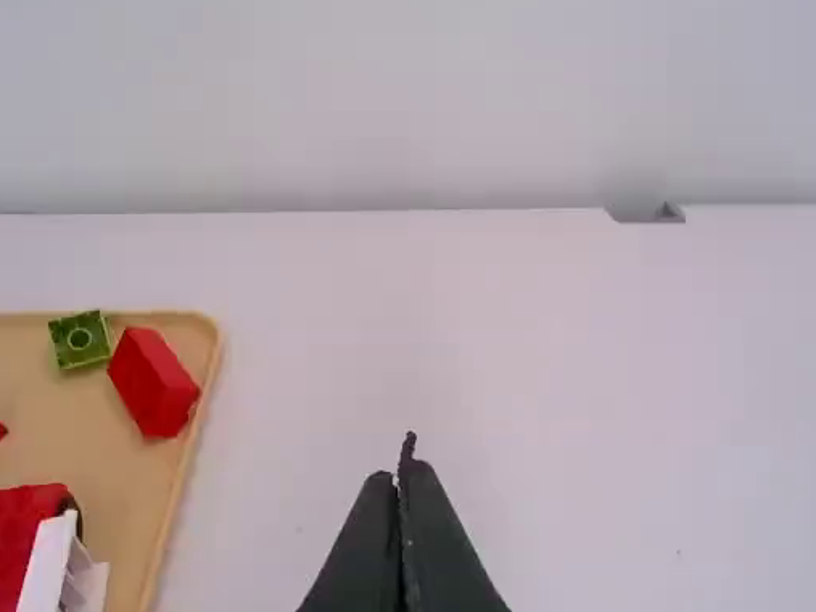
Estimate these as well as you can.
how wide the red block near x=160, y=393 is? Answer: 1.5 inches
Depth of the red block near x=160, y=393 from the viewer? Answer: 13.0 inches
